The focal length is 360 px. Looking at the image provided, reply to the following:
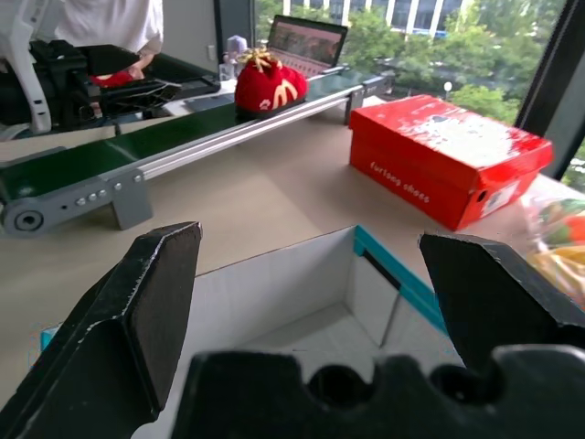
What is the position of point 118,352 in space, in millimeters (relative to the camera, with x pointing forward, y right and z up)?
(61, -29, -23)

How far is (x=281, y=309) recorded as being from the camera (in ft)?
0.927

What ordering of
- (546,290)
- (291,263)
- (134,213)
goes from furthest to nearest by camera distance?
(134,213) > (291,263) > (546,290)

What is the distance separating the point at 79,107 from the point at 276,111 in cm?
26.9

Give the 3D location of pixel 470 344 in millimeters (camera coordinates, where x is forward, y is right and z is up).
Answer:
(80, 41, -28)

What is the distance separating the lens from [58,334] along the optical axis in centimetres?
5.7

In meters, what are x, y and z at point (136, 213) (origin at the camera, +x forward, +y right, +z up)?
(0.396, -0.168, 0.006)

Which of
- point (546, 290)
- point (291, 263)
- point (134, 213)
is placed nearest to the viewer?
point (546, 290)

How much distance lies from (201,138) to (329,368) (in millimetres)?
417

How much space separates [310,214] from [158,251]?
1.262 ft

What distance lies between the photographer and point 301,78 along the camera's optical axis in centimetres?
56.7

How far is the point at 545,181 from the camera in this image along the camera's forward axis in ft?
1.795

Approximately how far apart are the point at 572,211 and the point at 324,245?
312mm

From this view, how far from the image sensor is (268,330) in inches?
11.26

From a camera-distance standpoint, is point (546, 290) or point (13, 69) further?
point (13, 69)

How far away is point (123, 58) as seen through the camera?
0.366m

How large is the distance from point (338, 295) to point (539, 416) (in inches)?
10.63

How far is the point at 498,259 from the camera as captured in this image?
0.072 meters

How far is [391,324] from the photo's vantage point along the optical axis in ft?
0.885

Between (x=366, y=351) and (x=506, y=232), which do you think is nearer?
(x=366, y=351)

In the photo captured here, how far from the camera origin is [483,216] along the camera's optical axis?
45.6cm

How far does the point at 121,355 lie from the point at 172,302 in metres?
0.017

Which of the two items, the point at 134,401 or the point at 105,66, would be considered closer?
the point at 134,401
